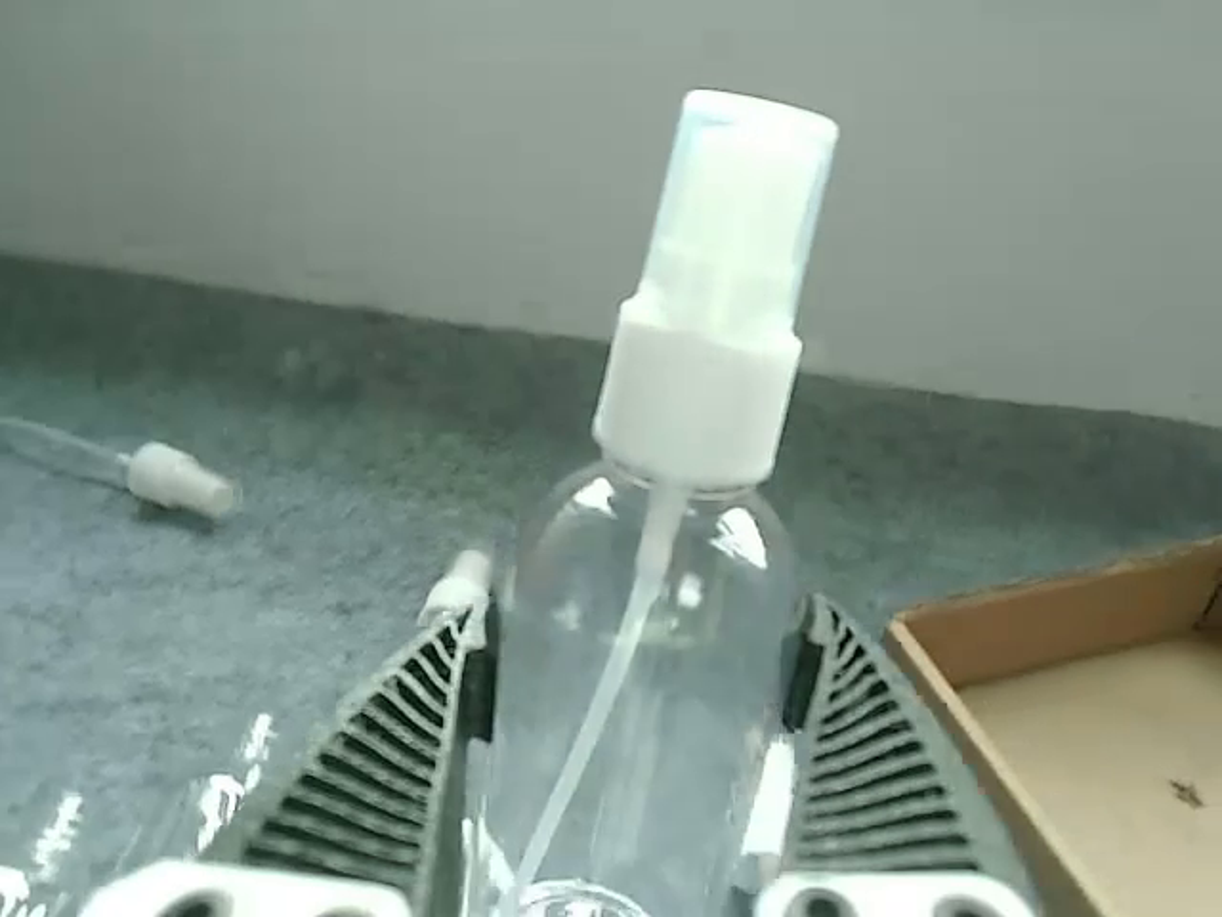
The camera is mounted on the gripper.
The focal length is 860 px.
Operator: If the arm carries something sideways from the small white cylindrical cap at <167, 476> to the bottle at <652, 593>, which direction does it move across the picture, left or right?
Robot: Right
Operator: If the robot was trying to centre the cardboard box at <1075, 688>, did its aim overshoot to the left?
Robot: Yes
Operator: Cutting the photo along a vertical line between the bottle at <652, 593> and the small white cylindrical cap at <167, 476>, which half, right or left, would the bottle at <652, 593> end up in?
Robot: Right
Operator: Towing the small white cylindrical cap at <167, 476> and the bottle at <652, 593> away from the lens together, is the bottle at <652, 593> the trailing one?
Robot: Yes
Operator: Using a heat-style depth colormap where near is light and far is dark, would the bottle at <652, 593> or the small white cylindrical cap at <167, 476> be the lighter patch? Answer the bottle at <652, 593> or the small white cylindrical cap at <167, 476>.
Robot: The bottle
